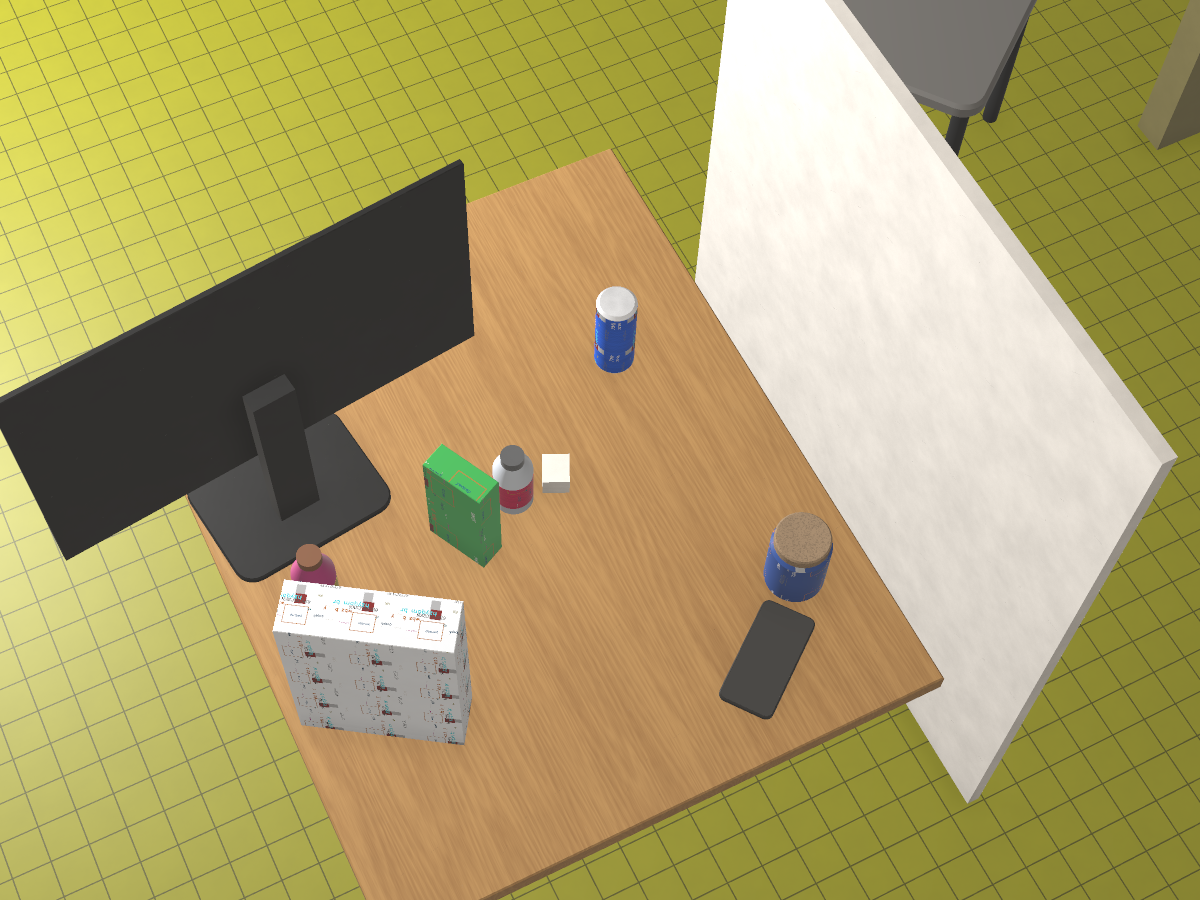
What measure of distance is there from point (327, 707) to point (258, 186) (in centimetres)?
152.2

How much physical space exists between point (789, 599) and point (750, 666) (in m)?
0.102

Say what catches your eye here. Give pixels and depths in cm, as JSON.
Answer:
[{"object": "box", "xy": [463, 505], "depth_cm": 228.8}, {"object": "block", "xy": [555, 473], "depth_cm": 243.8}]

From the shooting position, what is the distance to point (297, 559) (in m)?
2.241

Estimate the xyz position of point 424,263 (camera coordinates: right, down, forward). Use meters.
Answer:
(-0.201, -0.214, 2.208)

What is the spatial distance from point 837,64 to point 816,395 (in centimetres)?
64.3

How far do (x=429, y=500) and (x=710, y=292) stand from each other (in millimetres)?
926

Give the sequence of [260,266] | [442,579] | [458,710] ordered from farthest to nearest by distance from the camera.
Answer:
[442,579], [458,710], [260,266]

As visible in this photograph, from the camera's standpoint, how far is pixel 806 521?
2.322 metres

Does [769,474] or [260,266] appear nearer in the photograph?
[260,266]

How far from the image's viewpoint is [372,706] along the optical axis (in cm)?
221.2

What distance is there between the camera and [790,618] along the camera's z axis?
7.772 ft

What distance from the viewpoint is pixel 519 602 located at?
238.0cm

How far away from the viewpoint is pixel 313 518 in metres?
2.419

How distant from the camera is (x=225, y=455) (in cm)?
226.9

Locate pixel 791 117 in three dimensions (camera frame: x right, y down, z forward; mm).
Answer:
(254, -441, 2551)

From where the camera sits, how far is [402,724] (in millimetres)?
2251

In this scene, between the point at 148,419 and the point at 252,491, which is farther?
the point at 252,491
